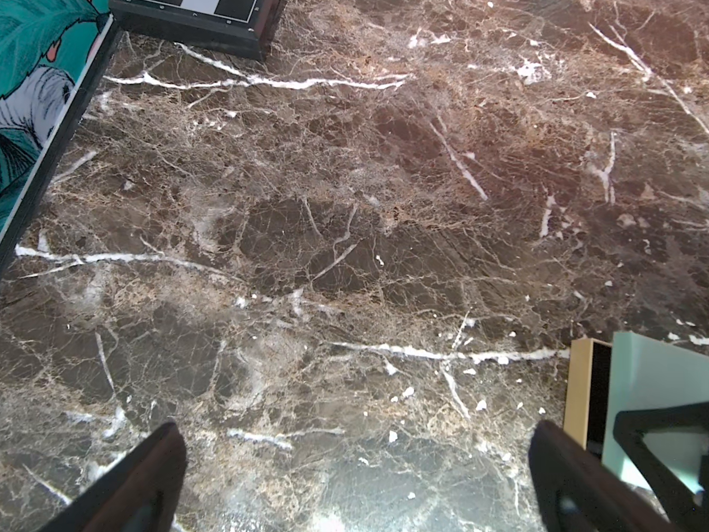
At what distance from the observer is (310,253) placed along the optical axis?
11.59 inches

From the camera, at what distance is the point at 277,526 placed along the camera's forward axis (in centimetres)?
25.2

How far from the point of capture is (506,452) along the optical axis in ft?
0.879

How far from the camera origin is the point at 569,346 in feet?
0.940

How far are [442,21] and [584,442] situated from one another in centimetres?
37.0

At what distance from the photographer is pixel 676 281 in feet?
0.993

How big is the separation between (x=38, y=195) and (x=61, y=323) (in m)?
0.108

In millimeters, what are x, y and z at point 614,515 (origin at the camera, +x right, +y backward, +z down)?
(48, -69, 43)

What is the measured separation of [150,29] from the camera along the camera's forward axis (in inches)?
12.78

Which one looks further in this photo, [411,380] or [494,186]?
[494,186]

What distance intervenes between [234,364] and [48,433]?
13.2 cm

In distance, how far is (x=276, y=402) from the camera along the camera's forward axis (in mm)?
269

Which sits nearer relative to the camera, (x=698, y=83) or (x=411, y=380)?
(x=411, y=380)

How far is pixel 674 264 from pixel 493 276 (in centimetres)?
15.9

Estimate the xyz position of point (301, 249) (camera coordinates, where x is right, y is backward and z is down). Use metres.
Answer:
(-0.044, -0.295, -0.014)

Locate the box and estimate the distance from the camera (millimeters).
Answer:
(651, 387), 218 millimeters

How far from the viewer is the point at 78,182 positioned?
0.983 feet

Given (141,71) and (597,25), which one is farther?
(597,25)
